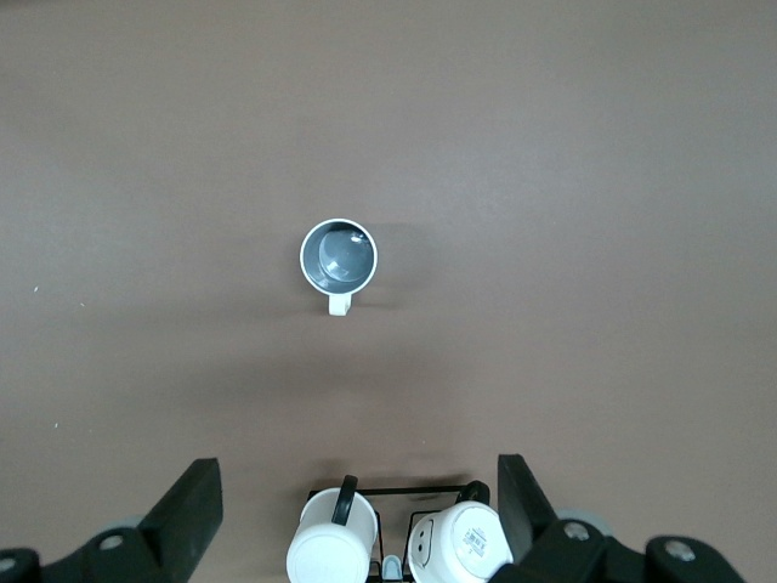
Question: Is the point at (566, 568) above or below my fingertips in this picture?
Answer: The point at (566, 568) appears below the fingertips in the picture.

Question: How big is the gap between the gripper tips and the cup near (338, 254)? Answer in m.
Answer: My estimate: 0.444 m.

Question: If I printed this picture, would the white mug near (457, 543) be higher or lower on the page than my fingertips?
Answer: The white mug near (457, 543) is lower in the picture.

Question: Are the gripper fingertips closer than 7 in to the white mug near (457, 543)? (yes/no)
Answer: No.

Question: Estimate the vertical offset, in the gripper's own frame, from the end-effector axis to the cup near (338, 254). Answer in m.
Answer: It's 0.058 m up.

